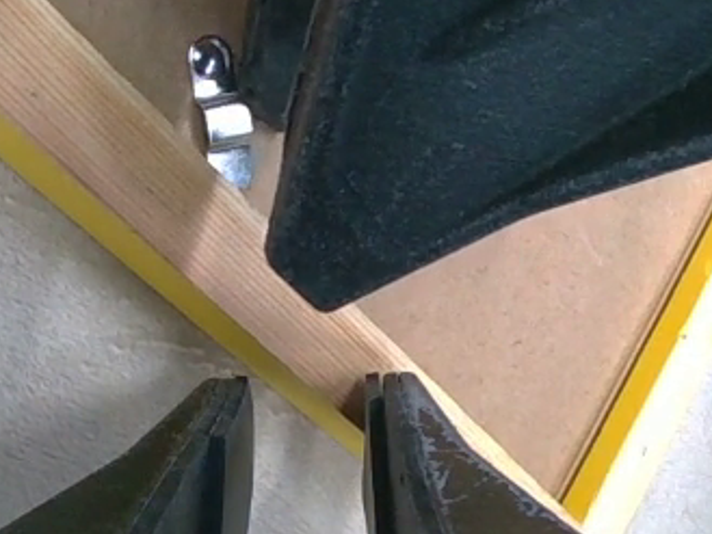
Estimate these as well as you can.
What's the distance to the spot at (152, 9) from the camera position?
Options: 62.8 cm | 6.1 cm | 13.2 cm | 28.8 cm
13.2 cm

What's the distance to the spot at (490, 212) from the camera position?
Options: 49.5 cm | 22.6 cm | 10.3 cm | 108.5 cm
10.3 cm

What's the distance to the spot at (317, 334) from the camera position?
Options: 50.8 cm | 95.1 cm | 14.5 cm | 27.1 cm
14.5 cm

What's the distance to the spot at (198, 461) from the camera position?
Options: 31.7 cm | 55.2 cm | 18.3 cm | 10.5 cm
10.5 cm

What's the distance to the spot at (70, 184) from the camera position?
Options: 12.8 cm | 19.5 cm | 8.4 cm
12.8 cm

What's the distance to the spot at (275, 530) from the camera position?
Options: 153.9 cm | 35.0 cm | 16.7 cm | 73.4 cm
16.7 cm

